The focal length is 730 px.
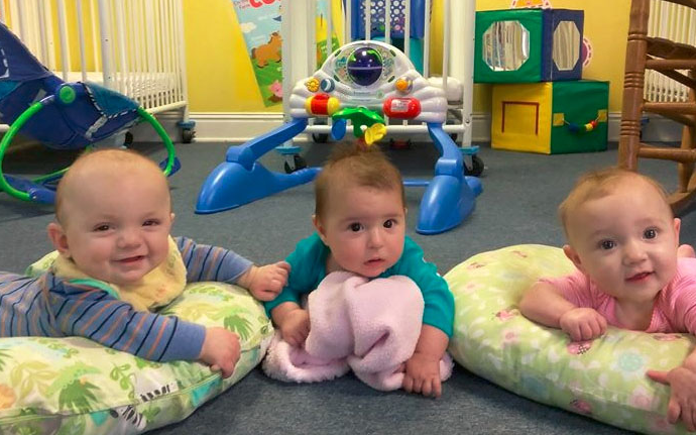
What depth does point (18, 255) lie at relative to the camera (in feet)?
4.86

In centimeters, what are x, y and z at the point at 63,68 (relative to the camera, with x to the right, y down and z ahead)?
(-90, -47, 234)

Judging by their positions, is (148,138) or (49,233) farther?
(148,138)

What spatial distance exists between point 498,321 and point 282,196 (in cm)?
127

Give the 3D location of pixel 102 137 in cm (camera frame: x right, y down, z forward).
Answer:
(-71, -23, 212)

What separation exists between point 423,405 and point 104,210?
0.42 meters

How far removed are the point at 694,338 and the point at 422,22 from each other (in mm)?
2134

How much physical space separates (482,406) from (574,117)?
88.6 inches

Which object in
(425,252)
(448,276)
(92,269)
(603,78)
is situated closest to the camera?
(92,269)

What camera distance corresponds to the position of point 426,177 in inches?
95.5

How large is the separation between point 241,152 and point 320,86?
0.34 metres

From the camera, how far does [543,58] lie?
279 centimetres

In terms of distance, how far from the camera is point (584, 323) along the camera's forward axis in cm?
81

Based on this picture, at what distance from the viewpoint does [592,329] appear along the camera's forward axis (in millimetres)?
814

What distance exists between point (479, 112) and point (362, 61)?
1.24 m

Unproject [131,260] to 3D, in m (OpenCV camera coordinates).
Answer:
(-0.25, 0.05, 0.84)

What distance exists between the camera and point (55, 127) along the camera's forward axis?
1.97 metres

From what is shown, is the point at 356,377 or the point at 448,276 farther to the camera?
the point at 448,276

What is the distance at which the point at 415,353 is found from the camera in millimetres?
896

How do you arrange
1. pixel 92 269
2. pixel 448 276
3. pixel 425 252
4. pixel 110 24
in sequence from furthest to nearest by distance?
pixel 110 24
pixel 425 252
pixel 448 276
pixel 92 269

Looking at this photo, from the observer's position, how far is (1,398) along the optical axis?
706 mm

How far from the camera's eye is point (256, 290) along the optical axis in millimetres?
1022

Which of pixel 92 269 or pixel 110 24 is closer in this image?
pixel 92 269
